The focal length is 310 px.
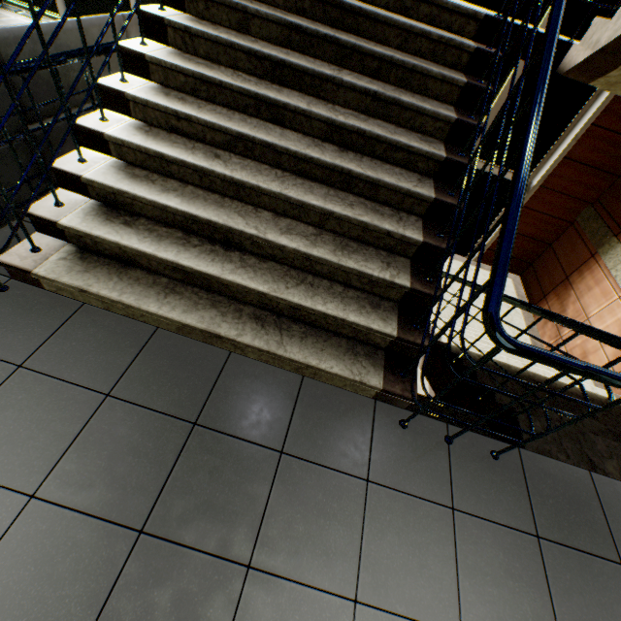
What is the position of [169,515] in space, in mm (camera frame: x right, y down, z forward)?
(-650, 945, 1430)

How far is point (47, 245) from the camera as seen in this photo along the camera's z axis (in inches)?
79.8

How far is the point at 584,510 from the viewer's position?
74.2 inches

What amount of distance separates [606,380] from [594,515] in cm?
127

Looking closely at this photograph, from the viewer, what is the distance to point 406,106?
7.53ft

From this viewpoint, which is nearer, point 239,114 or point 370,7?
point 239,114

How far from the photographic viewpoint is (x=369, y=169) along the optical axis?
2213mm

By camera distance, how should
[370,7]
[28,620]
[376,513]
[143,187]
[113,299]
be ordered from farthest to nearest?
[370,7] > [143,187] > [113,299] > [376,513] > [28,620]

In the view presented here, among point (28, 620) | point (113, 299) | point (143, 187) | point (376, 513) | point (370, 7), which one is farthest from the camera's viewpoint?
point (370, 7)

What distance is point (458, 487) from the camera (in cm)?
180

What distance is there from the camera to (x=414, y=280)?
209 centimetres

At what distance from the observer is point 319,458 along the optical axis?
174 centimetres

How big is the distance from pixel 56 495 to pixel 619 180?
25.2ft

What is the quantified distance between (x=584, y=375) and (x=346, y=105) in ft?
7.65

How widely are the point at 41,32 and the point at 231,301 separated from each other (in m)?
1.69

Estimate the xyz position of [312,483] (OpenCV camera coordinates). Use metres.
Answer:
(0.01, 0.92, 1.65)

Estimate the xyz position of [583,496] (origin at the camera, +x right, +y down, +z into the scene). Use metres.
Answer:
(1.71, 1.16, 1.94)

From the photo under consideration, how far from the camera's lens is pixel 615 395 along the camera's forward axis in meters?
3.82

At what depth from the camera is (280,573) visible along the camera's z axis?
139cm

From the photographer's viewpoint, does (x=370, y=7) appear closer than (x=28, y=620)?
No

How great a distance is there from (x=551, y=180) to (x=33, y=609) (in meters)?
7.41

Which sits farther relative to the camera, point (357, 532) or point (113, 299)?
point (113, 299)

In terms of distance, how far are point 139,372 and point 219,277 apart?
0.72 meters
